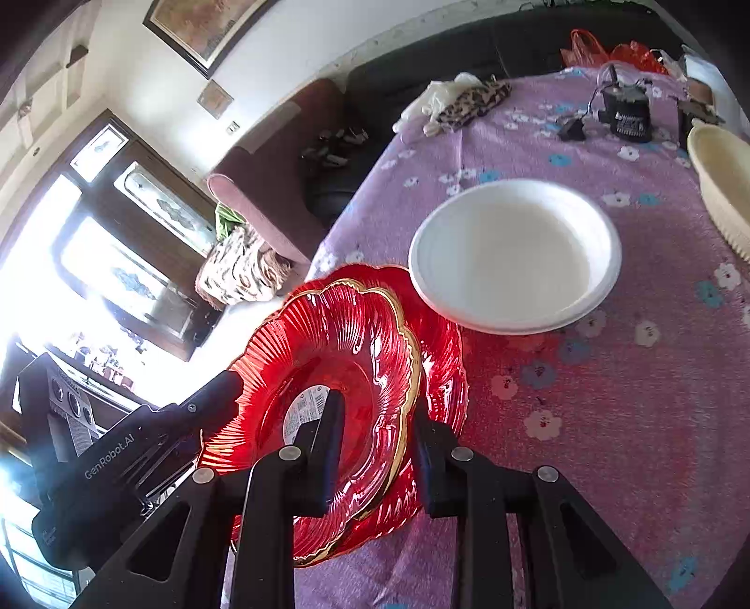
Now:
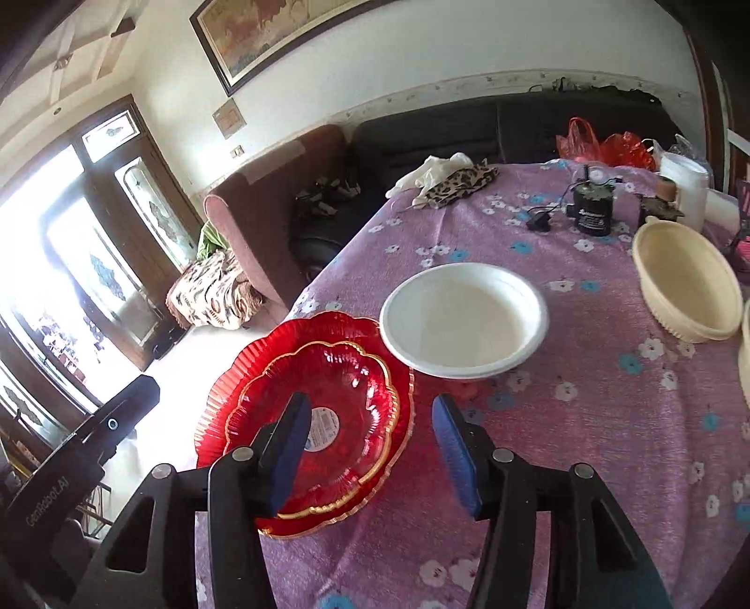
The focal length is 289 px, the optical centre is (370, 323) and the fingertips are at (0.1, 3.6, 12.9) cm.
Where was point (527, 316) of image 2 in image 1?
[591, 239]
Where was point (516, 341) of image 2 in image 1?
[583, 272]
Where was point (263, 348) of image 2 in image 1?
[280, 318]
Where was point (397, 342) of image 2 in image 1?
[433, 291]
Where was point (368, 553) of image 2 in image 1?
[426, 555]
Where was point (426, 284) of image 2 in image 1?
[459, 211]
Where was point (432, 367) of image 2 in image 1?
[486, 321]
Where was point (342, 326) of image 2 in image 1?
[365, 280]
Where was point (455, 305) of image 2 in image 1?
[499, 234]
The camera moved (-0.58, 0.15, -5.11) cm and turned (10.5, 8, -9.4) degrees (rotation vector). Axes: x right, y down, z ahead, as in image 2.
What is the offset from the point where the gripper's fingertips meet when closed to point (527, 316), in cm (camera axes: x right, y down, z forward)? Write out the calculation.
In image 1: (591, 239)
Lens distortion: too large to triangulate
Estimated depth ≈ 20.8 cm
Right of the camera ≈ 12.6 cm
Down from the camera ≈ -0.6 cm
From the fingertips = (right, down, depth) - fingertips = (12.6, -0.6, 20.8) - (0.1, 3.6, 12.9) = (12.5, -4.2, 7.9) cm
Would the fingertips close on that exact spot? no
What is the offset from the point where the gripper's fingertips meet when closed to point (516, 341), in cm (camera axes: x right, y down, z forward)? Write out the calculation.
In image 1: (583, 272)
Lens distortion: too large to triangulate
Estimated depth ≈ 21.9 cm
Right of the camera ≈ 12.2 cm
Down from the camera ≈ 1.5 cm
From the fingertips = (right, down, depth) - fingertips = (12.2, 1.5, 21.9) - (0.1, 3.6, 12.9) = (12.1, -2.1, 9.0) cm
Would the fingertips close on that exact spot? no
